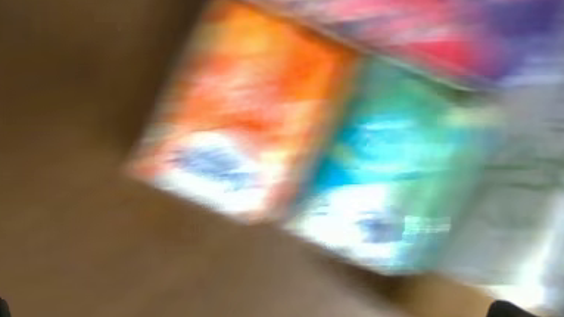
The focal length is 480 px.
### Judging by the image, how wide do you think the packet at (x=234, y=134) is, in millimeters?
Around 58 mm, I'd say.

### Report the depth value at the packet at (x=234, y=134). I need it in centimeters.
Its depth is about 17.9 cm.

